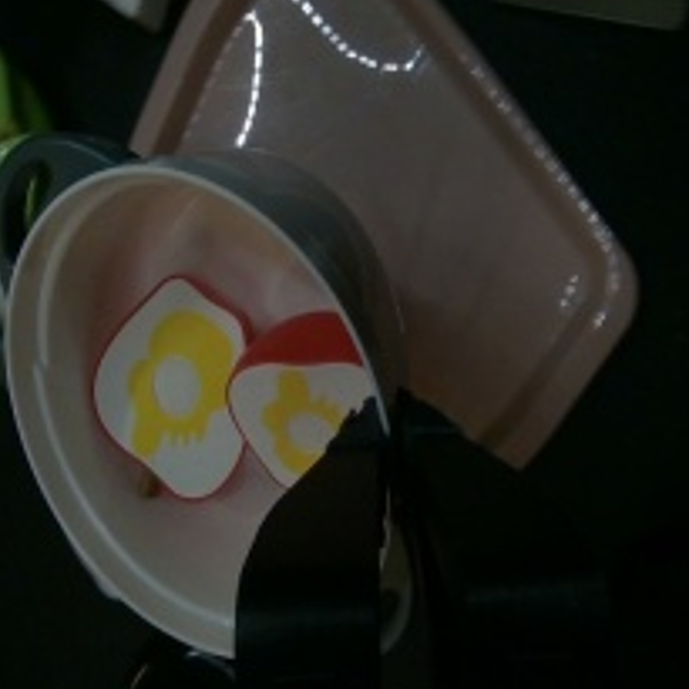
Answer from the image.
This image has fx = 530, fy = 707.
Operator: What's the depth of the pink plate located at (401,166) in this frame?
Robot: 9.5 in
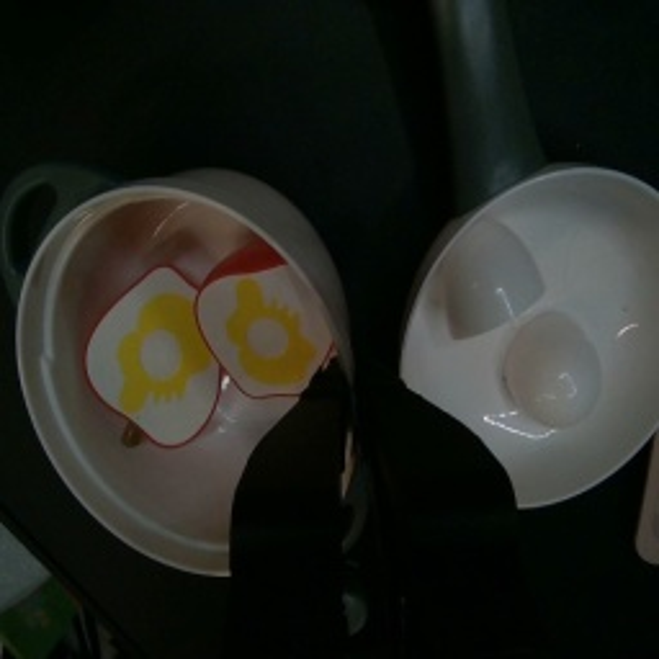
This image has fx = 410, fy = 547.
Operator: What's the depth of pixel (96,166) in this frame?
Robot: 7.0 in
